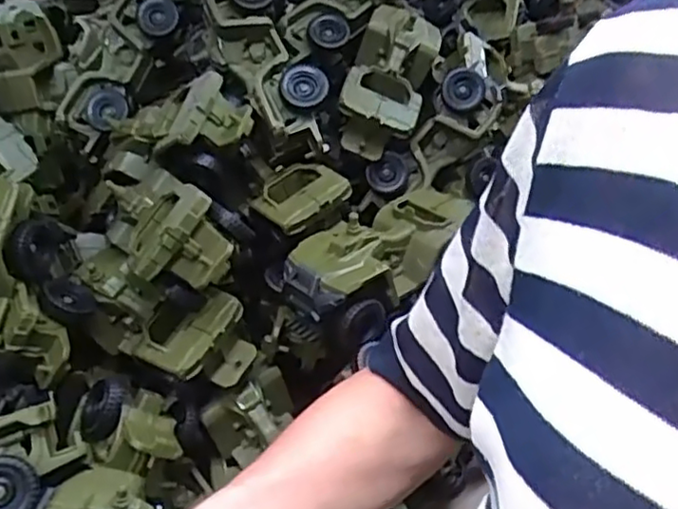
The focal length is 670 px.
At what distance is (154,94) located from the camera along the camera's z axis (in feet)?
2.46

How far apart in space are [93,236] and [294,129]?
0.858ft

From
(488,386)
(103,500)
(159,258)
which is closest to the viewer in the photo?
(488,386)

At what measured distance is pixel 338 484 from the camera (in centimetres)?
36.6

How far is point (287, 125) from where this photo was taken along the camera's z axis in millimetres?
592

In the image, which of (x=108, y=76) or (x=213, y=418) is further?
(x=108, y=76)

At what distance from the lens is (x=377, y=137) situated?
0.64 m

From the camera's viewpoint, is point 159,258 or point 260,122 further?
point 260,122

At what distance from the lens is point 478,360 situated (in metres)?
0.33

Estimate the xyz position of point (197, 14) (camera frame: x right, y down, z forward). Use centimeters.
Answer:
(-14.7, -24.8, 69.3)

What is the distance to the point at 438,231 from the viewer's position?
562mm

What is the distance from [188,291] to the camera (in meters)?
0.51

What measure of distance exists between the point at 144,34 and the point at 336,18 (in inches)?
7.75

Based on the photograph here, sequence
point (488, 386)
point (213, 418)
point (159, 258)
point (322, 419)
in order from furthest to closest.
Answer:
1. point (213, 418)
2. point (159, 258)
3. point (322, 419)
4. point (488, 386)

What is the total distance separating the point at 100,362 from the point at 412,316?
337 millimetres

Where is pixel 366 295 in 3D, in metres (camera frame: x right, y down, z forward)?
(0.021, 0.032, 0.511)

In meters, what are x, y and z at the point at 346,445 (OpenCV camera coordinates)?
(0.004, 0.108, 0.375)

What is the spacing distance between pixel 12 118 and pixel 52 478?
18.18 inches

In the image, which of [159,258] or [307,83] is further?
[307,83]

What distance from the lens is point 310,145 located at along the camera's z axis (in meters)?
0.61

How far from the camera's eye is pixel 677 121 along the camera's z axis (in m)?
0.21

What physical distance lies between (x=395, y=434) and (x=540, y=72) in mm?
573

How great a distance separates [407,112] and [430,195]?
0.09 meters
